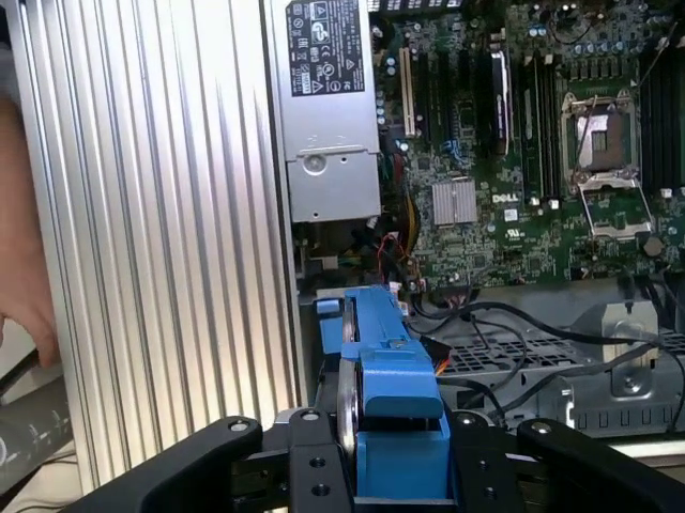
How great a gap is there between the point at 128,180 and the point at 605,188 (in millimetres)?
519

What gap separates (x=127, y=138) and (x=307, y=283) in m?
0.297

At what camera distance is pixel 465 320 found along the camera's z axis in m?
0.467

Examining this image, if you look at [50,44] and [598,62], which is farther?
[50,44]

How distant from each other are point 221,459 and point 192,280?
410mm

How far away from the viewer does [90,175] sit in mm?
477

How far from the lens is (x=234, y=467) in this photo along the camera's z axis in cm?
10.1

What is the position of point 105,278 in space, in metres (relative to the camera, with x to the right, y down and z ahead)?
(-0.274, 0.019, 0.489)

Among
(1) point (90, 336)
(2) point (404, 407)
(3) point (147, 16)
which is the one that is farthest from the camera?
(1) point (90, 336)

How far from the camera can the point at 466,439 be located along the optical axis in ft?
0.326

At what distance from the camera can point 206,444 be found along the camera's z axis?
98mm

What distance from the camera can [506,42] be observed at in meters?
0.435

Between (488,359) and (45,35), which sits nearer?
(488,359)

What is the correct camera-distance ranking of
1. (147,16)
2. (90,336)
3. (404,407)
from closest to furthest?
(404,407), (147,16), (90,336)

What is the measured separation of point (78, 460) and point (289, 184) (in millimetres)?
445

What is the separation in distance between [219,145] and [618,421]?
47.8 cm

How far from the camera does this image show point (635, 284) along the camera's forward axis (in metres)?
0.469

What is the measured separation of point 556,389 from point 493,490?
321 millimetres

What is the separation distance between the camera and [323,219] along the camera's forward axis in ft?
0.995

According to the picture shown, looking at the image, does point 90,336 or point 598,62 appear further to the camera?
point 90,336

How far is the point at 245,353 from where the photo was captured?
0.484m

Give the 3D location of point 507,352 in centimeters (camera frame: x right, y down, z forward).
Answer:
(16.7, 9.1, 42.6)

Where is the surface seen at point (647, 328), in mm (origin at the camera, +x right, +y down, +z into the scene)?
(271, 59, 372)
